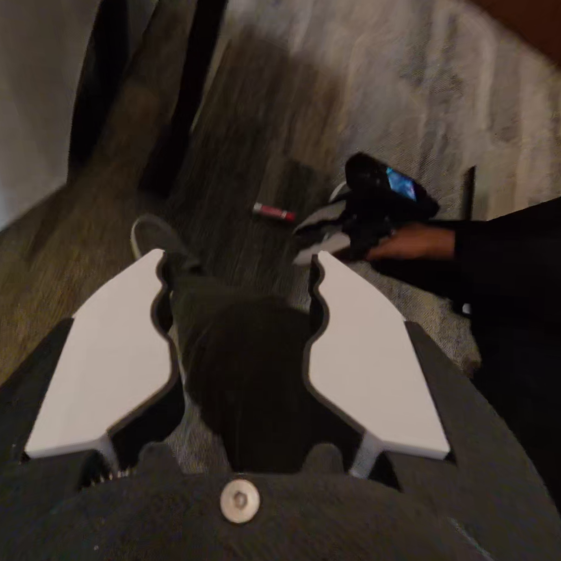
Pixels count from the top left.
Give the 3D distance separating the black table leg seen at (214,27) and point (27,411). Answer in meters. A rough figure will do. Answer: approximately 0.76 m
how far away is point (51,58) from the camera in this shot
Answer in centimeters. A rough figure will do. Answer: approximately 38 cm
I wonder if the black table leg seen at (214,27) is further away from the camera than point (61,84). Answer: yes
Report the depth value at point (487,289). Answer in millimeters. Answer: approximately 345 mm
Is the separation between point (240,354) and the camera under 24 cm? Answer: no
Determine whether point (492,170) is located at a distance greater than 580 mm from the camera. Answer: yes
